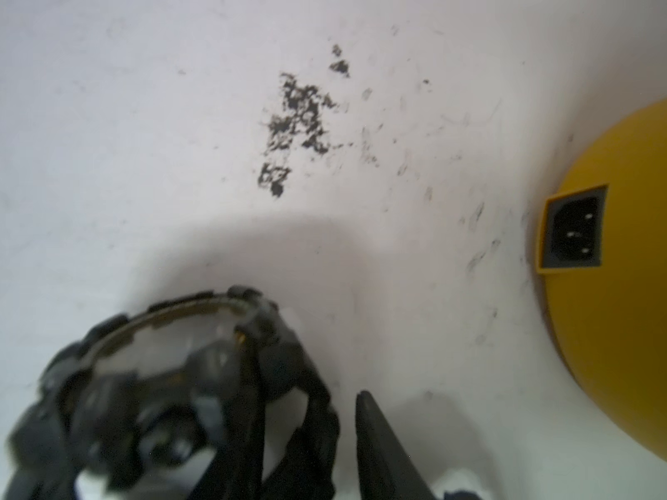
Depth ordering question: pixel [537, 55] in front of pixel [272, 280] relative to the camera?
No
Measure pixel [301, 70] to pixel [272, 280], straight line.
About 8.1 centimeters
Say the depth of pixel [150, 59].
About 9.5 centimeters
